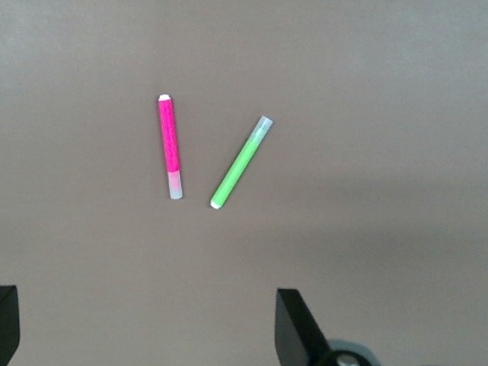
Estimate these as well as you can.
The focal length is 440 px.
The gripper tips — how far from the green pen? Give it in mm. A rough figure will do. ~402mm
